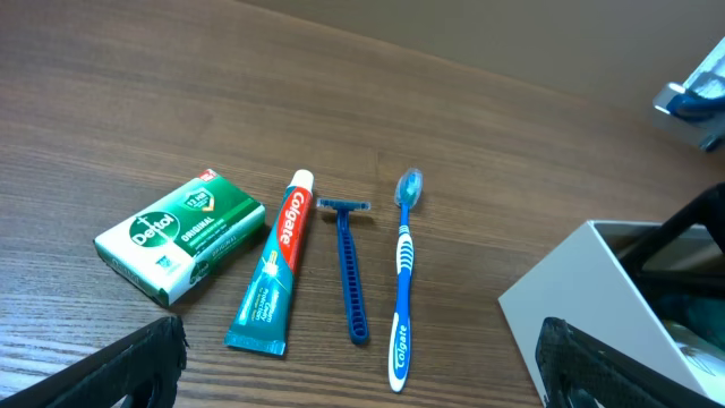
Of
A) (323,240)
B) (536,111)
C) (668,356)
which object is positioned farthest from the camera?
(536,111)

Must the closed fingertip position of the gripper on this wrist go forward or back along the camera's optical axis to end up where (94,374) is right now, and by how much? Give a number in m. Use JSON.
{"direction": "back", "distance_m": 0.031}

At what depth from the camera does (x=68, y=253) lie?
22.4cm

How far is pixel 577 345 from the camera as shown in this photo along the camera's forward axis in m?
0.078

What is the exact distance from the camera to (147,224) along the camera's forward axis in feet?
0.718

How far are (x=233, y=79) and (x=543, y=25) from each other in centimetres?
47.6

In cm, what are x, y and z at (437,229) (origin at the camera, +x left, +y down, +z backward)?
(-6.6, 2.2, -32.9)

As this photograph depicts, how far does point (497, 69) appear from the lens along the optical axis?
620 mm

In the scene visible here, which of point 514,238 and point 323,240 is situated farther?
point 514,238

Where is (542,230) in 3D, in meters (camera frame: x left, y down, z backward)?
(-0.180, 0.026, -0.369)

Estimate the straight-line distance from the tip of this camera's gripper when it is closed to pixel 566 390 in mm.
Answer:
50

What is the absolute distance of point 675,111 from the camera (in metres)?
0.205

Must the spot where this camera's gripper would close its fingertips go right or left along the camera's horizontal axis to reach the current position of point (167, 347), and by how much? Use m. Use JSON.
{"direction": "left", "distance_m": 0.046}

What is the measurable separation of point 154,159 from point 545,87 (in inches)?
24.30

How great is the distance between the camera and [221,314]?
0.225 meters

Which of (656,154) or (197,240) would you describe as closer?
(197,240)

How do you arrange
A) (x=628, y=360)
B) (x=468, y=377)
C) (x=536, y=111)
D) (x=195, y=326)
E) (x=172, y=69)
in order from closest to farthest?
(x=628, y=360) < (x=195, y=326) < (x=468, y=377) < (x=172, y=69) < (x=536, y=111)

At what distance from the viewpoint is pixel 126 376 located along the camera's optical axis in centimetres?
7.3

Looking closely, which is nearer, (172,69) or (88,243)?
(88,243)

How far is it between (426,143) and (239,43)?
26.1cm

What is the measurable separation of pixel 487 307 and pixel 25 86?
422 mm

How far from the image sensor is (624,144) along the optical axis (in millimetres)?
572

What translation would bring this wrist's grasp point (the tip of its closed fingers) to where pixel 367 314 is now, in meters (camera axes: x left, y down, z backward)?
(-0.004, 0.042, -0.158)

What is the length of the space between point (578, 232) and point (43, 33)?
50.3 cm

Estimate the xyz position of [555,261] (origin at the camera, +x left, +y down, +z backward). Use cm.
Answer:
(-12.7, 3.7, -24.2)

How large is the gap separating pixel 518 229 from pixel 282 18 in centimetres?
43.5

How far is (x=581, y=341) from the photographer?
3.05 inches
